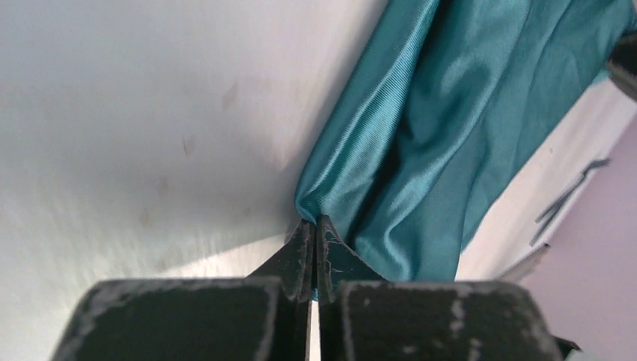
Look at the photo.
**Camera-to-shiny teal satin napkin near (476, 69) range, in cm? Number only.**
14.5

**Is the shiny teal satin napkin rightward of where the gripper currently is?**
Yes

